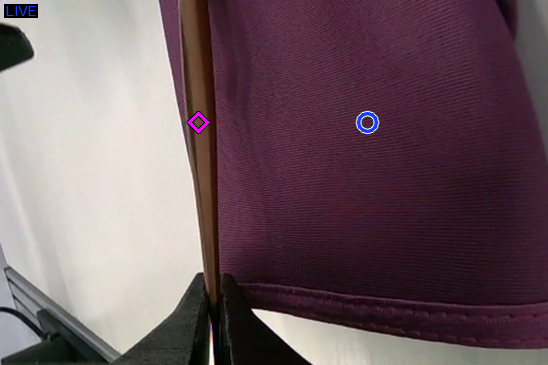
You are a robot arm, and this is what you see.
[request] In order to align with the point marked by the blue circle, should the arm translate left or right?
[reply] right
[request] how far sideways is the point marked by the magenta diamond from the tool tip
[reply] left by 0.4 cm
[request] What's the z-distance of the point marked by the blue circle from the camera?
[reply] 10.5 cm
